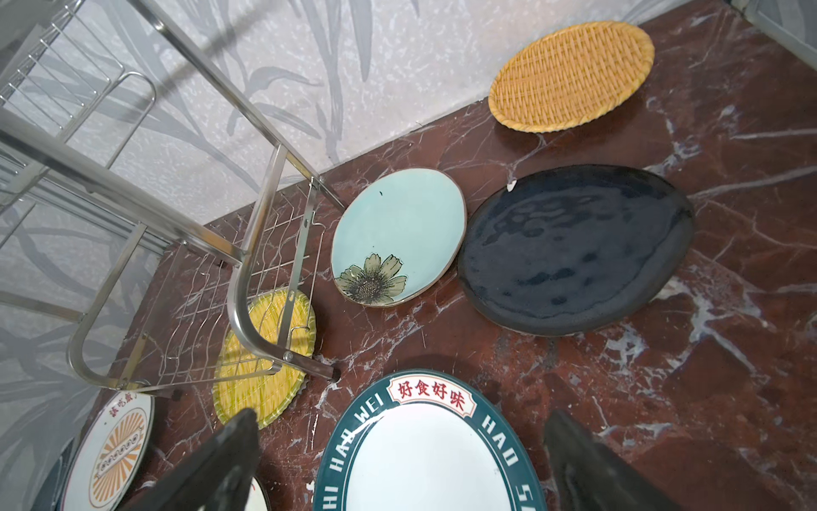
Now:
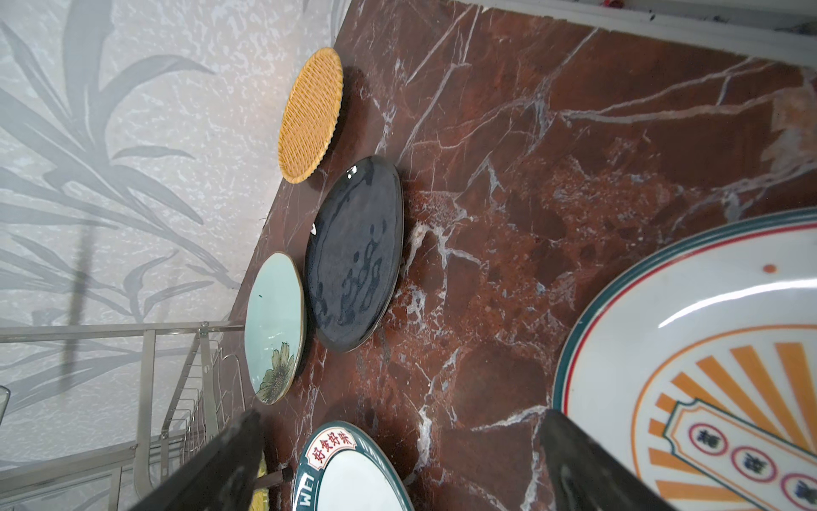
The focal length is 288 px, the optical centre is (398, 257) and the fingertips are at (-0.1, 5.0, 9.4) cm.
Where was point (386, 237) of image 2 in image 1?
[625, 263]
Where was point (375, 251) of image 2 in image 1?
[598, 265]
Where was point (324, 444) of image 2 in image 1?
[421, 386]
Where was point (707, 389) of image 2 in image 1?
out of view
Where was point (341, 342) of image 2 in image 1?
[494, 311]
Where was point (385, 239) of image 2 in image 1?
[623, 264]
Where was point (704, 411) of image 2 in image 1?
out of view
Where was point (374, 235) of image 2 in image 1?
[604, 249]
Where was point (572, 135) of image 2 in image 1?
out of view
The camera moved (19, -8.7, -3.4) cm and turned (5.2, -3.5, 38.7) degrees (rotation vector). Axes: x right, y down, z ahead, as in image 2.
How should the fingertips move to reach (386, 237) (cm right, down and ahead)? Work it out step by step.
In image 1: (625, 263)
Lens distortion: small
Corrected for the turn = (625, 263) rotated by (-5.2, 3.5, -38.7) degrees = (609, 134)
Disparity in x = 609 - 386 = 223 px
Pixels from centre = 609 - 398 = 211 px
Depth = (focal length · move right - pixels from centre · move ahead) / disparity = (288 · 19 - 211 · (-3.4)) / 223 = (5472 - (-717.4)) / 223 = 6189.4 / 223 = 27.8 cm
Right of the camera = (x - centre x) · depth / focal length = (386 - 398) · 27.8 / 288 = -1.2 cm
Down from the camera = (y - centre y) · depth / focal length = (237 - 257) · 27.8 / 288 = -1.9 cm
From the fingertips = (right, down, depth) - fingertips = (-1.2, -1.9, 27.8) - (-0.1, 5.0, 9.4) = (-1.1, -6.9, 18.4) cm
Would closing now pinch that exact spot? no
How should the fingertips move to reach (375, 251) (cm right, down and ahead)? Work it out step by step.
In image 1: (598, 265)
Lens distortion: small
Corrected for the turn = (598, 265) rotated by (-5.2, 3.5, -38.7) degrees = (589, 153)
Disparity in x = 589 - 375 = 214 px
Pixels from centre = 589 - 398 = 191 px
Depth = (focal length · move right - pixels from centre · move ahead) / disparity = (288 · 19 - 191 · (-3.4)) / 214 = (5472 - (-649.4)) / 214 = 6121.4 / 214 = 28.6 cm
Right of the camera = (x - centre x) · depth / focal length = (375 - 398) · 28.6 / 288 = -2.3 cm
Down from the camera = (y - centre y) · depth / focal length = (251 - 257) · 28.6 / 288 = -0.6 cm
From the fingertips = (right, down, depth) - fingertips = (-2.3, -0.6, 28.6) - (-0.1, 5.0, 9.4) = (-2.2, -5.6, 19.2) cm
Would closing now pinch that exact spot? no
